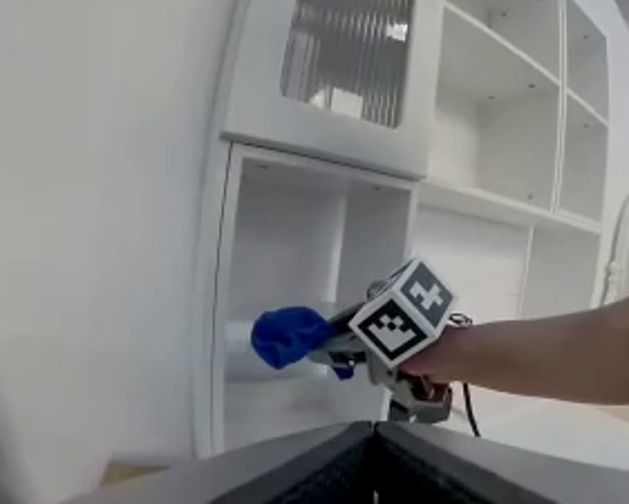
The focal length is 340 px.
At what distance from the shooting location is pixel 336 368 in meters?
0.420

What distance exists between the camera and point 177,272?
604mm

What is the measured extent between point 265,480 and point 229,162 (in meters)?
0.380

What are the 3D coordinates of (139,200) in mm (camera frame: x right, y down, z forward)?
(-305, -89, 571)

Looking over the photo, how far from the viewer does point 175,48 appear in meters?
0.557

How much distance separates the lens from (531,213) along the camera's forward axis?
24.07 inches

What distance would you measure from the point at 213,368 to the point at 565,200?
97.1 cm

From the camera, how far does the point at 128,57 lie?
1.754ft

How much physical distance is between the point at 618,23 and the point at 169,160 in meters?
2.051

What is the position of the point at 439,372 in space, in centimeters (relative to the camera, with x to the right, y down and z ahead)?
(12.8, 12.7, 32.3)

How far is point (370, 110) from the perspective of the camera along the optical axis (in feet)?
1.476

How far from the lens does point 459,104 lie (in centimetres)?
76.3

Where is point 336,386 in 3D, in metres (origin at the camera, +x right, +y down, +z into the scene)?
(0.041, 0.280, 0.675)

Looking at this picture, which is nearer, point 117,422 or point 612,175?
point 117,422

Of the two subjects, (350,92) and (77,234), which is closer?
(350,92)

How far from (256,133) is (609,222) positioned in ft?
4.988

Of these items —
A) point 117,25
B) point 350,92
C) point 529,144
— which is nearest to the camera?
point 350,92

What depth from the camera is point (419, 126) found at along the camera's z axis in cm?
47.0

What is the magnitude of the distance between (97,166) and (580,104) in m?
1.028

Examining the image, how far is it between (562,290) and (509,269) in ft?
0.576

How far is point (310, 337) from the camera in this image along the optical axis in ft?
1.335

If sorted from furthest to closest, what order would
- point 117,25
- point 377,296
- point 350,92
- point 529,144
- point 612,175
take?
point 612,175 > point 529,144 > point 117,25 > point 350,92 > point 377,296
